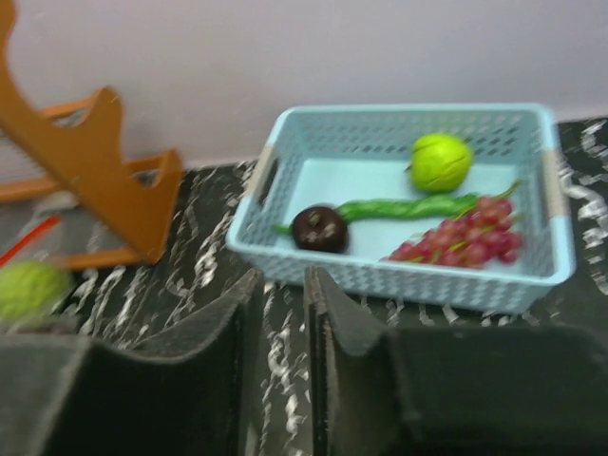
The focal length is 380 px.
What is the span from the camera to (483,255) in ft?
1.131

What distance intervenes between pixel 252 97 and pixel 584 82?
398 millimetres

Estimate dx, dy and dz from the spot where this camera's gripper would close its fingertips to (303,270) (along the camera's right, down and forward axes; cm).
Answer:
(0.7, 2.2, 22.2)

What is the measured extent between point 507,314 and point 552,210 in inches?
4.12

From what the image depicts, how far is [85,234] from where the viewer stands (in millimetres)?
537

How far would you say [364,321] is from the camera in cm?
8.8

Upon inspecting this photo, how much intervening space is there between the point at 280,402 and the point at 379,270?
0.511ft

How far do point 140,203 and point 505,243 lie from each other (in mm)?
406

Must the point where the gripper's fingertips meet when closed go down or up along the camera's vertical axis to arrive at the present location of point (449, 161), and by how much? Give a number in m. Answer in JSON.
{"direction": "up", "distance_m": 0.091}

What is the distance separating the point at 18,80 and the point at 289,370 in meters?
0.505

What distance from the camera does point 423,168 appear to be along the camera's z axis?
408 mm

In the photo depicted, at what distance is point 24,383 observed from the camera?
3.1 centimetres

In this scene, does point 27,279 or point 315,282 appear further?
point 27,279

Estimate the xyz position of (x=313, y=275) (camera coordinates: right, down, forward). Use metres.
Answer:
(0.003, 0.015, 0.127)

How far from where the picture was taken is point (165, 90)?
483 mm

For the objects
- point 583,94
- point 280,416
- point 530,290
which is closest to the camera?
point 530,290

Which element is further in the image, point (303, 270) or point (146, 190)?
point (146, 190)

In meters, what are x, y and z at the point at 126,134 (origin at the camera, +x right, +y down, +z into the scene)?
(-0.260, -0.142, 0.543)

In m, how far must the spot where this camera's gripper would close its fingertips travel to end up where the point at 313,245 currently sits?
0.234

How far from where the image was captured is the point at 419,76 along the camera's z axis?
0.443 m

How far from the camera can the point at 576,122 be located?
0.463m

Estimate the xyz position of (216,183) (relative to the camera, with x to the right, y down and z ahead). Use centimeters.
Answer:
(-12.8, -6.9, 54.1)

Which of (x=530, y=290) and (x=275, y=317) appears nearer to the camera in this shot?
(x=530, y=290)

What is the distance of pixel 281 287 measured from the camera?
1.377ft

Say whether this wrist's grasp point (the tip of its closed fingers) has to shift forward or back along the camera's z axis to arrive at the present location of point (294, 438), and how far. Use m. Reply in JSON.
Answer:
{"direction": "forward", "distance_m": 0.180}

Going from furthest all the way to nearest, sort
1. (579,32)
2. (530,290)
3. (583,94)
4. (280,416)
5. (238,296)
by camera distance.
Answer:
(583,94) > (579,32) > (280,416) > (530,290) > (238,296)

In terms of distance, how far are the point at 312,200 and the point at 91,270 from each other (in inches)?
12.16
